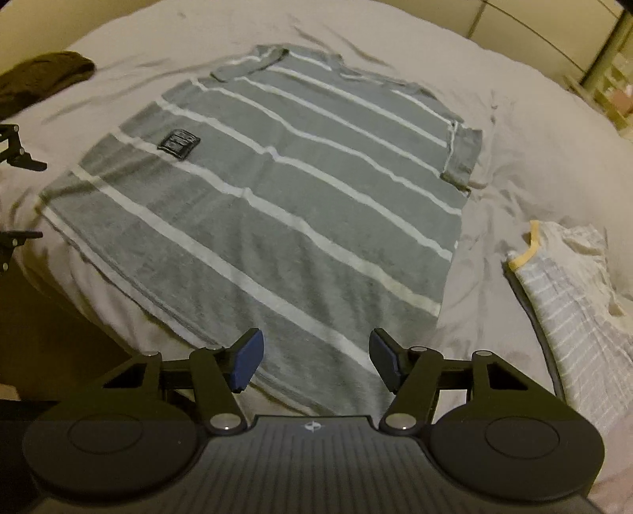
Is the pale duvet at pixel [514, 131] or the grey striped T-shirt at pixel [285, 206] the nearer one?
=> Pretty sure it's the grey striped T-shirt.
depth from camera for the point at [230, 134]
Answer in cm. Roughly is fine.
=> I'd say 32 centimeters.
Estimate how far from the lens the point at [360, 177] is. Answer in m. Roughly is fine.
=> Estimated at 0.32 meters.
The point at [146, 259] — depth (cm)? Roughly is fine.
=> It's roughly 24 centimeters from the lens.
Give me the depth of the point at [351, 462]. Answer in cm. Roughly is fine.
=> Estimated at 5 centimeters.
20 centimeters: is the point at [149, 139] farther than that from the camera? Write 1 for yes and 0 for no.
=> 1
